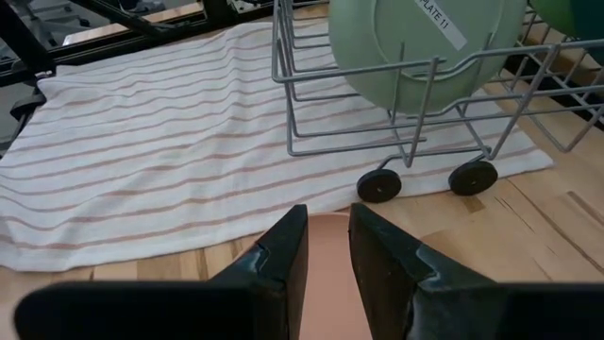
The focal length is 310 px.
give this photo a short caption robot gripper near a dish rack
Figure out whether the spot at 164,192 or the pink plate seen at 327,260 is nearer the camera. pink plate seen at 327,260
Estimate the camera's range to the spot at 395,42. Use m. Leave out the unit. 0.295
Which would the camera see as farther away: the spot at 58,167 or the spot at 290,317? spot at 58,167
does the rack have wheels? yes, small black ones
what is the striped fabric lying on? the striped fabric is lying on a wooden surface.
